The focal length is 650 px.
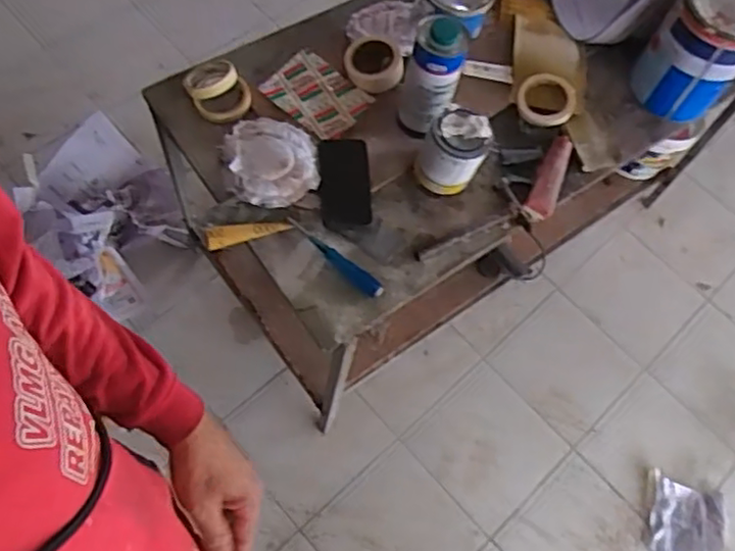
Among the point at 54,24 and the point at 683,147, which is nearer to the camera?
the point at 683,147

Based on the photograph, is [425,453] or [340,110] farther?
[425,453]

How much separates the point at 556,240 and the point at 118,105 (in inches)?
48.74

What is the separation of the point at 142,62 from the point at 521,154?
126.6cm

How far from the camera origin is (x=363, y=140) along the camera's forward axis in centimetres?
114.3

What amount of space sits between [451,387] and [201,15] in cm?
140.7

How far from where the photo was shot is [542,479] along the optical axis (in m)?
1.540

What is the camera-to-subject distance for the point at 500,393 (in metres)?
1.612

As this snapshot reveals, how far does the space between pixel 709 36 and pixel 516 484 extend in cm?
101.6

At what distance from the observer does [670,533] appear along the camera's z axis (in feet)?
4.927

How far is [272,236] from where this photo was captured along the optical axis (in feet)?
3.393

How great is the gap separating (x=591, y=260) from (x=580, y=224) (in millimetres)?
167

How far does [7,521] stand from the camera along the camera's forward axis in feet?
0.846

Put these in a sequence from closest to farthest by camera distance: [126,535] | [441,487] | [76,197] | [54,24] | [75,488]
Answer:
[75,488], [126,535], [441,487], [76,197], [54,24]

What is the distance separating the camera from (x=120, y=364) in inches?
20.78

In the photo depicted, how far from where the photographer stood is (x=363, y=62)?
1176mm

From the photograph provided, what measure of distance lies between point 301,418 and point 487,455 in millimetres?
450

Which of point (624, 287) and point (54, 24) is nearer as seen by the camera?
point (624, 287)

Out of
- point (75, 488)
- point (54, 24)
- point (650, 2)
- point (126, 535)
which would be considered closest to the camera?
point (75, 488)

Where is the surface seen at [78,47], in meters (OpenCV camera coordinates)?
(-0.853, -0.673, 1.921)

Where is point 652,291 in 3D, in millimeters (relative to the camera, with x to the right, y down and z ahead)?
(776, 43, 1774)

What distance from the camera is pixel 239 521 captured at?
590 millimetres

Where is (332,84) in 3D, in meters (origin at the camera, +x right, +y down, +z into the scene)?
(-0.063, -0.345, 1.175)
